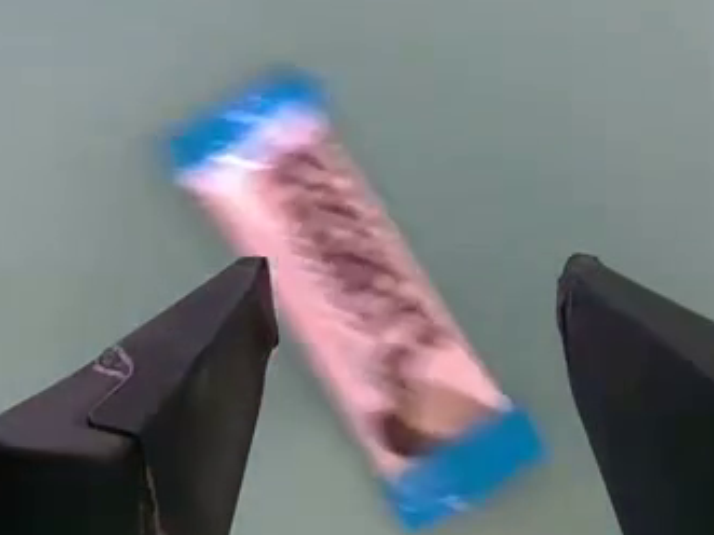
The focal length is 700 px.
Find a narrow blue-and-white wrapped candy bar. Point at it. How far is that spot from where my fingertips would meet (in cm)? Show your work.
Where the fingertips would meet: at (428, 299), depth: about 10.9 cm
Narrow blue-and-white wrapped candy bar: at (348, 292), depth: about 14.9 cm
Ahead = object depth - fingertip depth = 14.9 - 10.9 = 4.0 cm
Right of the fingertips: about -1.3 cm
Down from the fingertips: about 0.5 cm
Distance = sqrt(ahead^2 + right^2 + down^2) = sqrt(4.0^2 + (-1.3)^2 + 0.5^2) = 4.2 cm
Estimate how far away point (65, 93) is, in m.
0.160
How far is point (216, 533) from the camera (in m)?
0.079
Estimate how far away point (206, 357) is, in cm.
7.2
